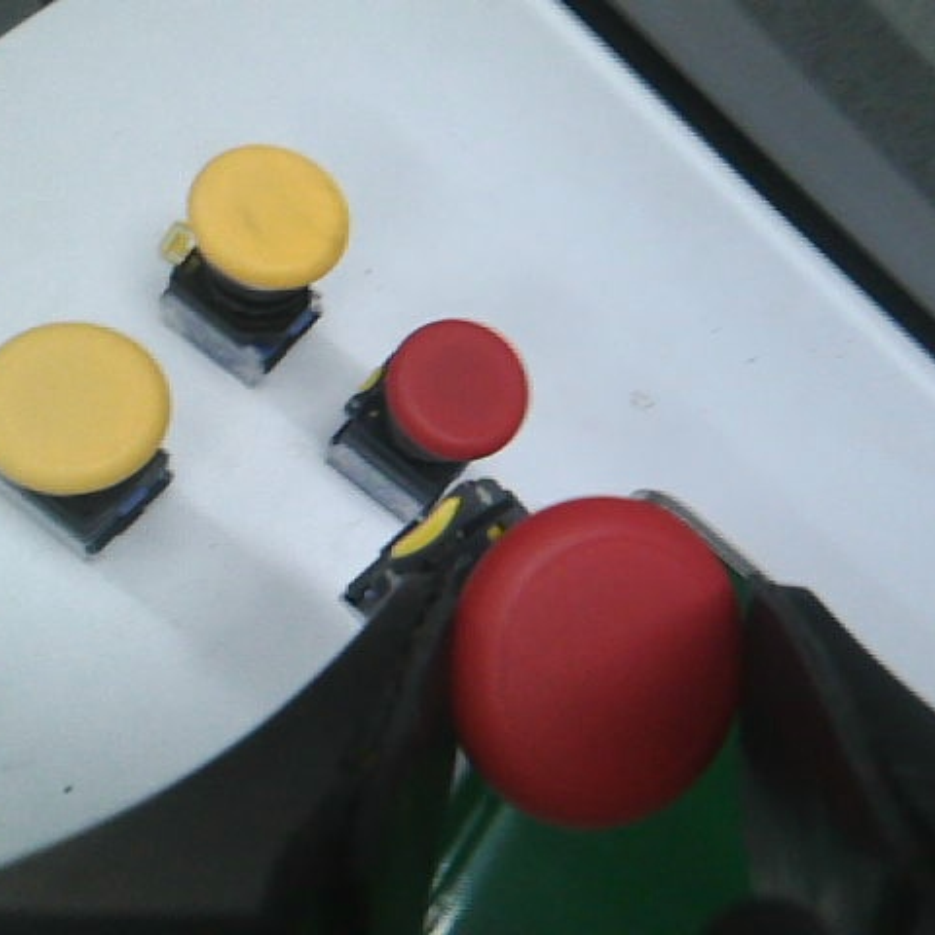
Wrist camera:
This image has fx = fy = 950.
(1) Which way, right or left in the image, would the red button at (595, 653) be shoved if the yellow button at (73, 400) were pushed straight into it?
A: right
B: left
Solution: A
(2) If someone meant to list the yellow button at (73, 400) and the red button at (595, 653) from left to right but mistakenly went right to left, which would they name first, the yellow button at (73, 400) or the red button at (595, 653)?
A: the red button
B: the yellow button
Solution: A
(3) If a fog effect that thickens with distance were added to this image, which of the red button at (595, 653) or the yellow button at (73, 400) would look more washed out?
A: the yellow button
B: the red button
Solution: A
